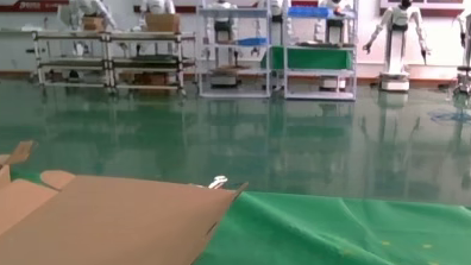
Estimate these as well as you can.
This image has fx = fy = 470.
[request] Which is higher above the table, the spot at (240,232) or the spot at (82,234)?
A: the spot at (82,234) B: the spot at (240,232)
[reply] A: the spot at (82,234)
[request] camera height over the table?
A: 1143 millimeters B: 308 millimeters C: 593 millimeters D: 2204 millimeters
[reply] B: 308 millimeters
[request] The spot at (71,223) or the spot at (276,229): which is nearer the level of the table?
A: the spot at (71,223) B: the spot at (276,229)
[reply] B: the spot at (276,229)
